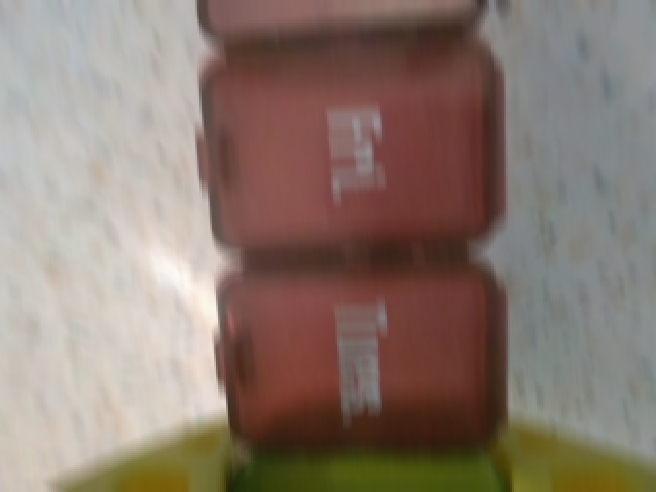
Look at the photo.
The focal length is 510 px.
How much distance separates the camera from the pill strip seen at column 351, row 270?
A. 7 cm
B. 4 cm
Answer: A
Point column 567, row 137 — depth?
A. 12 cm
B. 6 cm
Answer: A
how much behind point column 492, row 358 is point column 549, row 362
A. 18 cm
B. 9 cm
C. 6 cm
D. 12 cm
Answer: C
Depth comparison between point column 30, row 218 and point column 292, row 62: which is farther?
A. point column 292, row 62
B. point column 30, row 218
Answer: B
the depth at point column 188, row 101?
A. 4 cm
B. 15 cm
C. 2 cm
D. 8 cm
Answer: B
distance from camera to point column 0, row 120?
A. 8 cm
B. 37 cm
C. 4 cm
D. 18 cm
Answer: D
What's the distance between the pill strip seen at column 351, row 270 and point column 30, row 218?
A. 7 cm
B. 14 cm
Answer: B
